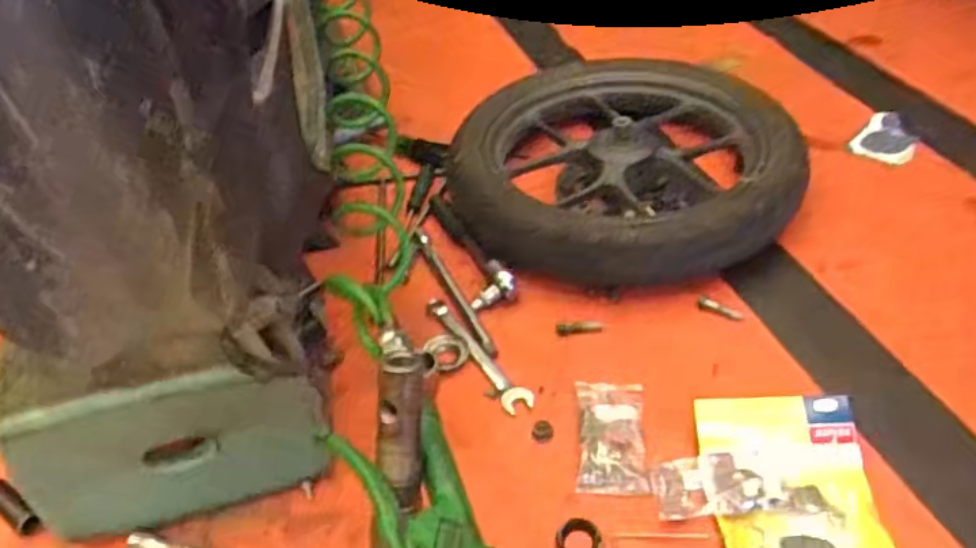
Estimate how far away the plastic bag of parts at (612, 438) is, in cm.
80.2
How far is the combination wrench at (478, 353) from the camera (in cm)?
91.3
